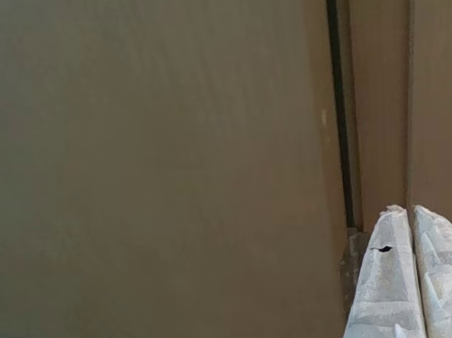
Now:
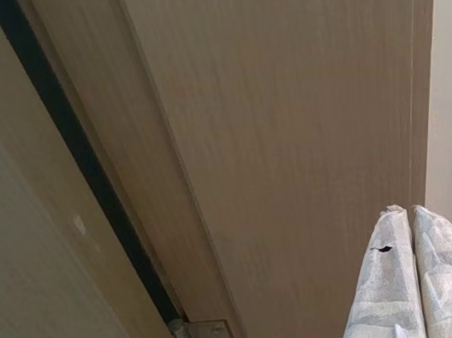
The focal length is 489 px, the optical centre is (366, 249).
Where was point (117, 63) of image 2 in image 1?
[372, 3]
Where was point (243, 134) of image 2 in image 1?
out of view
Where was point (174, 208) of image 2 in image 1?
[377, 130]
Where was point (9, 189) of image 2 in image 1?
[283, 84]
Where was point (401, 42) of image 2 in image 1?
out of view
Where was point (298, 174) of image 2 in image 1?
out of view
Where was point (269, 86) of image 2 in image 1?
out of view
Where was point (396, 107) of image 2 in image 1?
out of view
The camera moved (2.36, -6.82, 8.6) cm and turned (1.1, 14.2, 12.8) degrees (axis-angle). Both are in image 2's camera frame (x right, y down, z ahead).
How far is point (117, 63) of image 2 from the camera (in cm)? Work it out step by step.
In image 1: (372, 3)
Lens distortion: small
With the camera's turn undone = (372, 3) rotated by (-1.1, -14.2, -12.8) degrees = (194, 23)
Parallax in x = 194 - 117 = 77 px
Pixels from centre = 194 - 366 = -172 px
Depth = (focal length * move right - pixels from centre * move ahead) / parallax = (489 * 2.36 - (-172) * 8.6) / 77 = (1154.04 - (-1479.2)) / 77 = 2633.24 / 77 = 34.2 cm
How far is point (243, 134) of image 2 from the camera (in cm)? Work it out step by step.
In image 1: out of view, so can't triangulate
Depth by eye: about 36.4 cm
